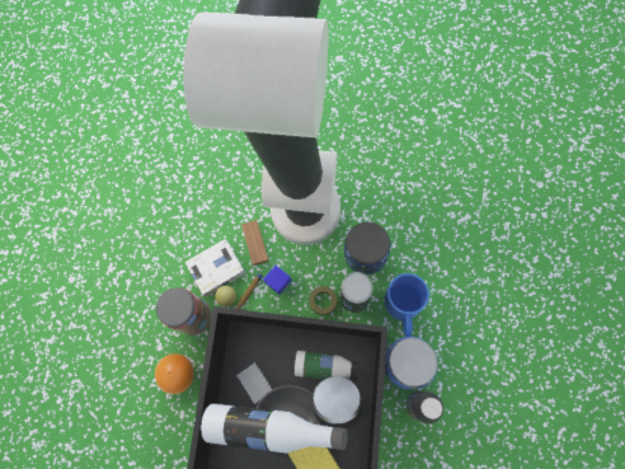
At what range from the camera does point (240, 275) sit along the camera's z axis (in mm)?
1116

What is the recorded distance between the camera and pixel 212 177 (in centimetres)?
118.2

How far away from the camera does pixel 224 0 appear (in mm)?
1296

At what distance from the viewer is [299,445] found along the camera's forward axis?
883 millimetres

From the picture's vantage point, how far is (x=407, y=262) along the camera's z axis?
1.12 m

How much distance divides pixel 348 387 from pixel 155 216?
51.6 centimetres

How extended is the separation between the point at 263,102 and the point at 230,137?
2.423 feet

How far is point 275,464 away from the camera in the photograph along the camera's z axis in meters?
1.03

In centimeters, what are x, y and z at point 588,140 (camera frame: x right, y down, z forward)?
(55.1, -18.9, 116.7)

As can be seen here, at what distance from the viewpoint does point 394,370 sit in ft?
3.20

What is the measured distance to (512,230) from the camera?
3.694ft

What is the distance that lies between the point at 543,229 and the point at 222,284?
0.62 m

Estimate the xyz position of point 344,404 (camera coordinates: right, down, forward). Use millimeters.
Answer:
(53, 283, 968)

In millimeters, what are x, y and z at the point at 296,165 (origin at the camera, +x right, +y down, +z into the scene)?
(-20, -87, 722)

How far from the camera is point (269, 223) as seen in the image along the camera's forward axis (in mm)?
1151

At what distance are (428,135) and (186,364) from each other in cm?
65.9
